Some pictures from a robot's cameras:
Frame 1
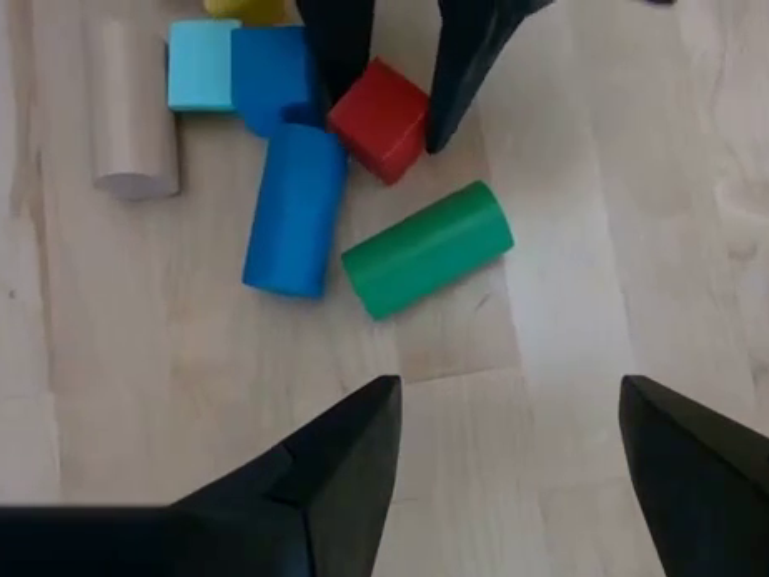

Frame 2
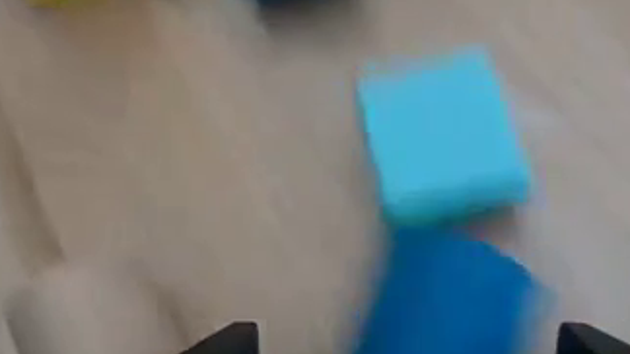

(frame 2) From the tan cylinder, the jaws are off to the right as seen in the photo.
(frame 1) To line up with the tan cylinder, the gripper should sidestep left.
